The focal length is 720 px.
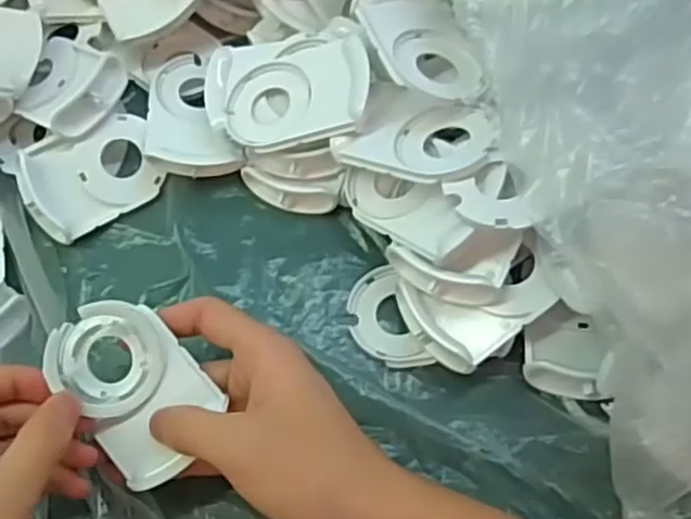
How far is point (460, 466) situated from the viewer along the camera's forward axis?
0.354 m

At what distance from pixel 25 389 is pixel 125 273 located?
10.9 centimetres

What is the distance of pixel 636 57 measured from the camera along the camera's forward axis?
31.0 cm

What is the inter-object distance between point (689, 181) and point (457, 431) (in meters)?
0.147

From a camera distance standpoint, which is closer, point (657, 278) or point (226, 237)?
point (657, 278)

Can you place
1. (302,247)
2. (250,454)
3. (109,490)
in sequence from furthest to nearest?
(302,247), (109,490), (250,454)

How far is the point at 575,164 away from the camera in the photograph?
30.0 cm

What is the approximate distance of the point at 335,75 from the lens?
38.5 cm

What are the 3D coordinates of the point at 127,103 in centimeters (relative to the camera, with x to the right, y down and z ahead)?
(-13.8, -9.8, 44.8)

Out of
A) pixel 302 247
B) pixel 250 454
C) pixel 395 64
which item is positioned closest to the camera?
pixel 250 454

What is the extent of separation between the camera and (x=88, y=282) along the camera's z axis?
395mm

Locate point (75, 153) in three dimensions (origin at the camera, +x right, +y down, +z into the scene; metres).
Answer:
(-0.155, -0.061, 0.406)

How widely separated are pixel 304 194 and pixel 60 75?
16.4 centimetres

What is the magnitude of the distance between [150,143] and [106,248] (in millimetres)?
65

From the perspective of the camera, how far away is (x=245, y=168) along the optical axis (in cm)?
41.4

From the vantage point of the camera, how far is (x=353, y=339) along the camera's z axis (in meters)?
0.380

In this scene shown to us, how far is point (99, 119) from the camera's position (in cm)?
40.6

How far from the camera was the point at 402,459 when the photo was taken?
1.165 ft

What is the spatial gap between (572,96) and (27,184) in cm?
28.7

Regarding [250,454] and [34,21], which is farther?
[34,21]

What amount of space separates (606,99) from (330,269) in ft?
0.534

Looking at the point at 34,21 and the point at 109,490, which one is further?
the point at 34,21

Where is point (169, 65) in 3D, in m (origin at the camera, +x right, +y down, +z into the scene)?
(-0.109, -0.120, 0.441)
